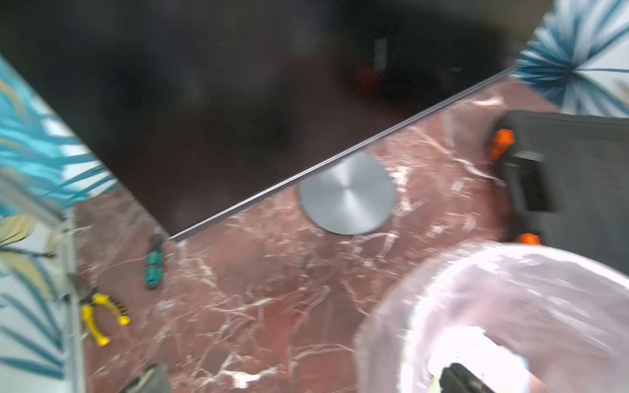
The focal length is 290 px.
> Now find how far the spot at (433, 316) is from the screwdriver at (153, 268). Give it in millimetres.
~463 millimetres.
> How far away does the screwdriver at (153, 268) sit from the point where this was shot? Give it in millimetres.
~489 millimetres.
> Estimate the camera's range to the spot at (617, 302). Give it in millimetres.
~233 millimetres.
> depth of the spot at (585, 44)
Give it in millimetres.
~700 millimetres.
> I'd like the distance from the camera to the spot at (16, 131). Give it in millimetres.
~465 millimetres.
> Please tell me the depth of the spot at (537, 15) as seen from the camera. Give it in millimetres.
~428 millimetres.
